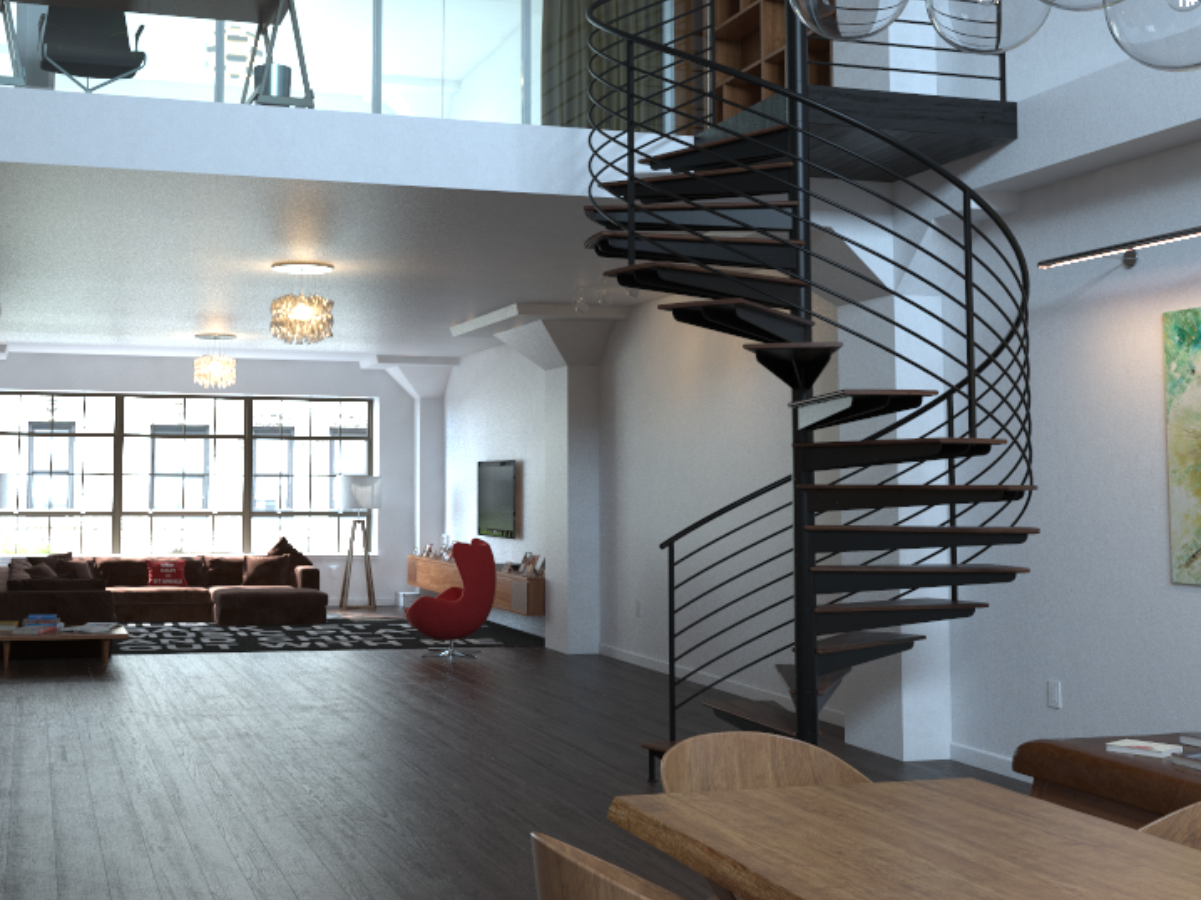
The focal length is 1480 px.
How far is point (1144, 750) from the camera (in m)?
5.784
